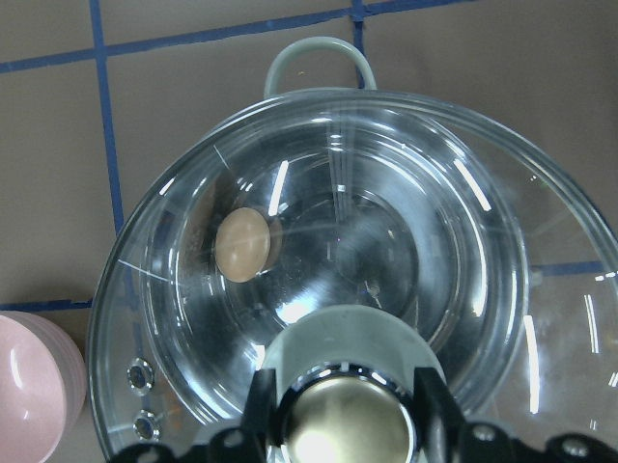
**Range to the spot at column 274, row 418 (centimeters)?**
14.2 cm

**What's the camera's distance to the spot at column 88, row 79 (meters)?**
0.423 m

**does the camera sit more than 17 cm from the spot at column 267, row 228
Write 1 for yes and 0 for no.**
1

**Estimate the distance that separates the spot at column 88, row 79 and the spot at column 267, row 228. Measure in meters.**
0.276 m

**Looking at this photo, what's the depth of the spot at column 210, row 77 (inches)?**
16.0 in

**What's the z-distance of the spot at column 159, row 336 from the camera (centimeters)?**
23.0 cm

